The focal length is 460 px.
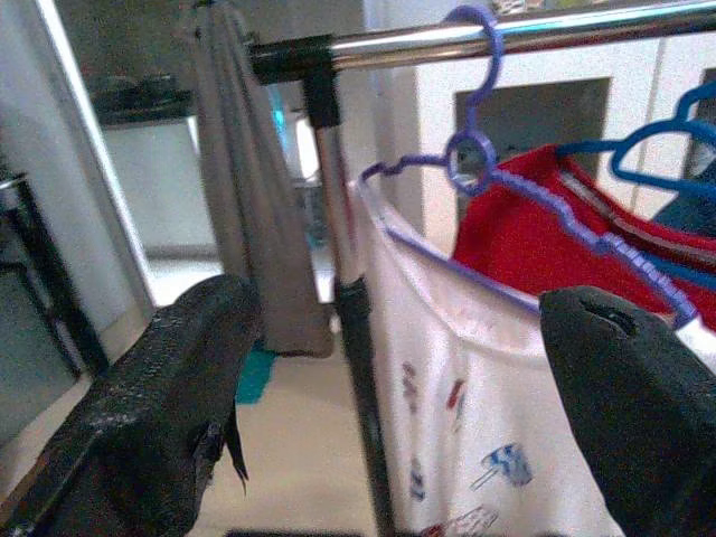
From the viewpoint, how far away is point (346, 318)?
1.209ft

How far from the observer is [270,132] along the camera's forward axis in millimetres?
1077

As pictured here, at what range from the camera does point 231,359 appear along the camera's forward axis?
8.6 cm

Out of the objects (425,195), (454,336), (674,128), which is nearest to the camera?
(674,128)

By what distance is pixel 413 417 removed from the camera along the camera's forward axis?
0.45 metres

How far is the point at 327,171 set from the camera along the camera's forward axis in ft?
1.04

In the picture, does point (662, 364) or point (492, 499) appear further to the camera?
point (492, 499)

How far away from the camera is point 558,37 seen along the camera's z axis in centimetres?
25.3

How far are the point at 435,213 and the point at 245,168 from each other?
51.0cm

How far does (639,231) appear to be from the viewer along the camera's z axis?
310 mm

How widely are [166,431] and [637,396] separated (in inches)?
2.75

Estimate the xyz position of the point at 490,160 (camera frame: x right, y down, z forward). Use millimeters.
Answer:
(79, -65, 278)

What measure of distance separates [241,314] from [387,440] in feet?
1.36

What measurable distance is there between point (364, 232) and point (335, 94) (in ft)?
0.50

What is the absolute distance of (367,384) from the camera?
401 mm

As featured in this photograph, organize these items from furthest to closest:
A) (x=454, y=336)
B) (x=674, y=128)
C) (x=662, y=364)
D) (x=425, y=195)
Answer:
(x=425, y=195) > (x=454, y=336) > (x=674, y=128) > (x=662, y=364)

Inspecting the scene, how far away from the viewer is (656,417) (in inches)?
2.59

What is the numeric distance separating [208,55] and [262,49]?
0.88 meters

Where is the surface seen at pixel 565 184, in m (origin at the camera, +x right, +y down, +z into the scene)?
(0.157, -0.064, 0.350)

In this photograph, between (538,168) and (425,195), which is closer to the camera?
(538,168)

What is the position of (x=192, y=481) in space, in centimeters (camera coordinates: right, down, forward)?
(-2.6, 3.3, 7.0)

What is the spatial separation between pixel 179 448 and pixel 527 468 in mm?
366

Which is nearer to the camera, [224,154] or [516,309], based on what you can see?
[516,309]
